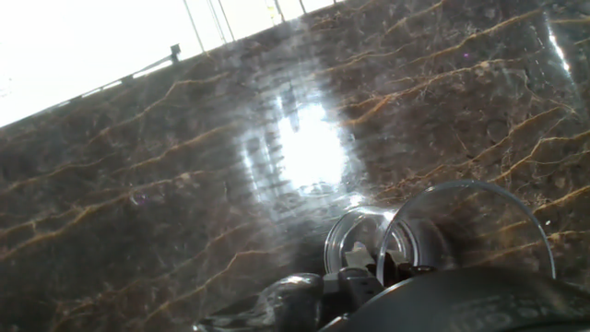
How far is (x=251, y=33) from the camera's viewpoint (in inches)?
13.59

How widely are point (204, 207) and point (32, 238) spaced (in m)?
0.14

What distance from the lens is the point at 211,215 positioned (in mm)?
334

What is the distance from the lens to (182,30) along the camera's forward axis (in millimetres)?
347

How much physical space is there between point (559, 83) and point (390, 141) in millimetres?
143

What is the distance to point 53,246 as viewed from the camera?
0.34 meters

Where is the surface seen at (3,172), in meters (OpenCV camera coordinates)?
(-0.243, 0.003, 0.340)

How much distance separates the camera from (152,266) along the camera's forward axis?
13.10 inches

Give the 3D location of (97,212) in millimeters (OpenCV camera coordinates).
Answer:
(-164, 35, 337)

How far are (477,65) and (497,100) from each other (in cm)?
3.2

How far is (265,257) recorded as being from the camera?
0.33 m

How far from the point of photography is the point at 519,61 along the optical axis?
33.8 centimetres

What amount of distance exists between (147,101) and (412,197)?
0.23 meters

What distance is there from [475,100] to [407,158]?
0.235 feet

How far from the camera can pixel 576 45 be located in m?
0.34

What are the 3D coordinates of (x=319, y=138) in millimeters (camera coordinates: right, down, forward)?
(15, -24, 337)

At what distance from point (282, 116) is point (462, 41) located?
0.16 metres

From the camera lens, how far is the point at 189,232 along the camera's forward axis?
0.33 m
